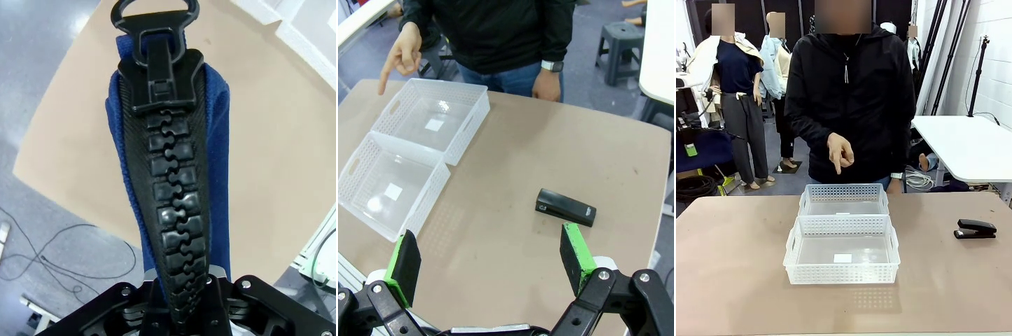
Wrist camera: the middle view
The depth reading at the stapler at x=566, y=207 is 449 millimetres.
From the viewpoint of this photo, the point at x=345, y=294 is 84 millimetres away.
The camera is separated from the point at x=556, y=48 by 601 millimetres.
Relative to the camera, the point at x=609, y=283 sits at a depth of 90 millimetres.
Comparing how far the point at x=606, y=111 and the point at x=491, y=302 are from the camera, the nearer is the point at x=491, y=302.
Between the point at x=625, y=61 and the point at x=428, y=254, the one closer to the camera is the point at x=428, y=254.
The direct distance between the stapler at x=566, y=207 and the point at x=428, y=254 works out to 303 millimetres.
